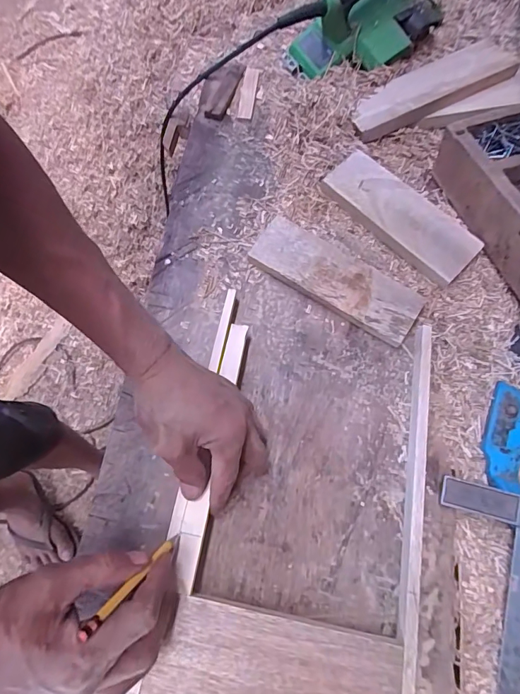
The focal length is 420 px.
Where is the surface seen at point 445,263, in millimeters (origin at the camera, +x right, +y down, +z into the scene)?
(221, -99, 497)

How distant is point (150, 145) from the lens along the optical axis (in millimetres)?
925

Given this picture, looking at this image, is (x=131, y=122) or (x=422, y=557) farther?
(x=131, y=122)

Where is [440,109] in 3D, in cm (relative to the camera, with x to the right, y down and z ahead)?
(25.5, -33.5, 59.0)

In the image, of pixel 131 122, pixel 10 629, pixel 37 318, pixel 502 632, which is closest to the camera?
pixel 10 629

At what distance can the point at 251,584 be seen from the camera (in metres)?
0.384

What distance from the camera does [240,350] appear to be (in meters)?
0.454

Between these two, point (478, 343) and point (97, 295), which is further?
point (478, 343)

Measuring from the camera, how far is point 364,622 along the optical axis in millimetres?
372

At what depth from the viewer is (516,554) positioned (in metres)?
0.390

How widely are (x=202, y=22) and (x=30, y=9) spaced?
137.6 centimetres

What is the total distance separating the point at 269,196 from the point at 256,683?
514 millimetres

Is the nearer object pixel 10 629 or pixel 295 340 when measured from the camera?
pixel 10 629

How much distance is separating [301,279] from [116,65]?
76.3 cm

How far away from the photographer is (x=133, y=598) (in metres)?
0.297

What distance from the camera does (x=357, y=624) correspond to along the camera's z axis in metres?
0.372

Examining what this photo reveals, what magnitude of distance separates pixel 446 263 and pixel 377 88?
0.297 m

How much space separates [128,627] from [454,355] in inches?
15.89

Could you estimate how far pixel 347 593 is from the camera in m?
0.381

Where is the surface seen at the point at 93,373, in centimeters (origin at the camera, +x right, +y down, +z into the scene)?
(-47.4, 7.5, 118.8)

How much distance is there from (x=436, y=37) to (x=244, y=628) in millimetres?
840

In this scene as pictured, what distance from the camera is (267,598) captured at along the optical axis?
37.9 centimetres

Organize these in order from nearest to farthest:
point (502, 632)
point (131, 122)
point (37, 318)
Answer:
1. point (502, 632)
2. point (131, 122)
3. point (37, 318)
